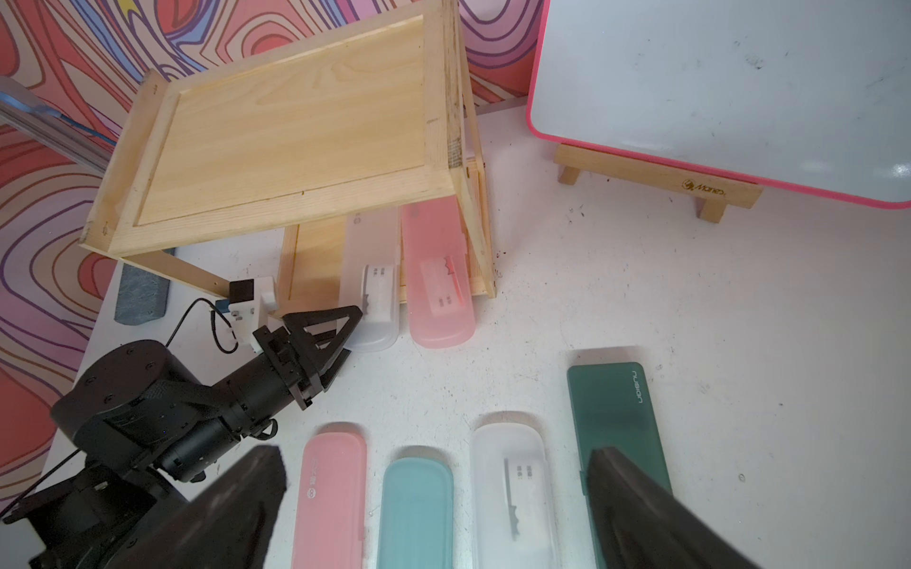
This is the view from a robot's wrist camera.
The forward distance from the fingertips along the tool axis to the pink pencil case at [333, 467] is 17.1 cm.
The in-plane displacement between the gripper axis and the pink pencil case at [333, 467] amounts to 12.1 cm to the left and 24.4 cm down.
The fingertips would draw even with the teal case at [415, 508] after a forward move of 13.5 cm.
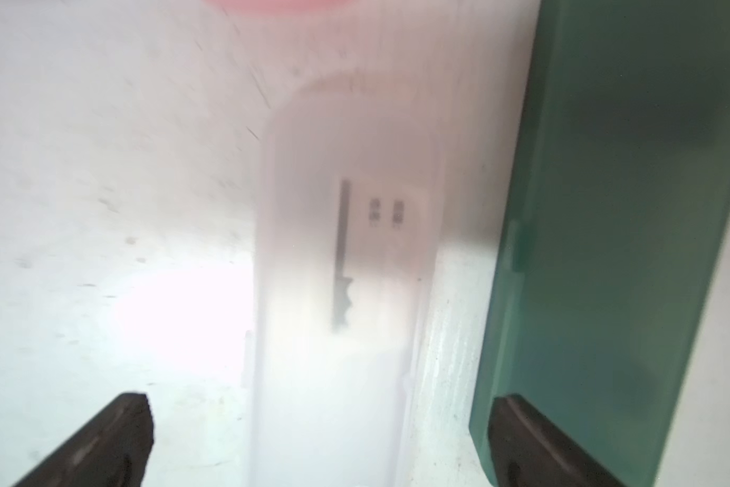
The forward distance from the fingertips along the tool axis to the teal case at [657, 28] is 6.7 cm.
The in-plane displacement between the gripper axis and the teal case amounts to 10.7 cm to the right and 8.7 cm up.
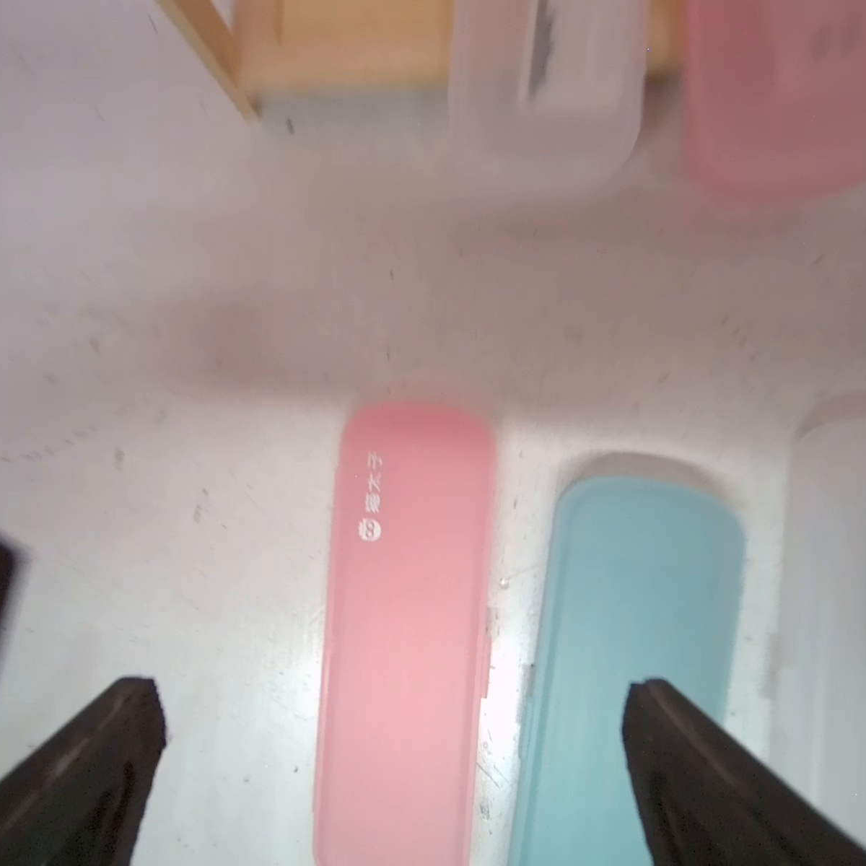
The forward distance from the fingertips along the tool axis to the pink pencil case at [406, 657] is 9.8 cm.
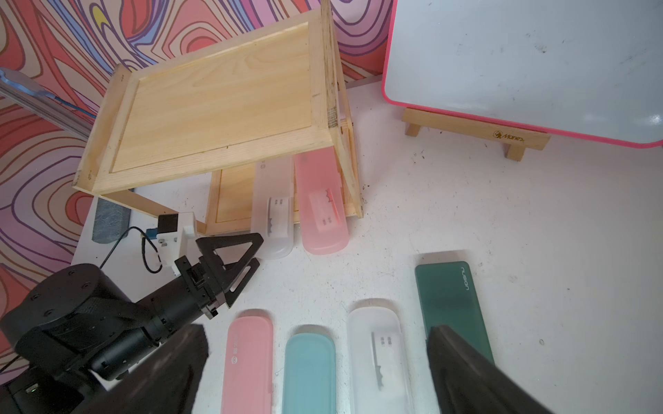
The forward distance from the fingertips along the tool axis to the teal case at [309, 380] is 13.1 cm.
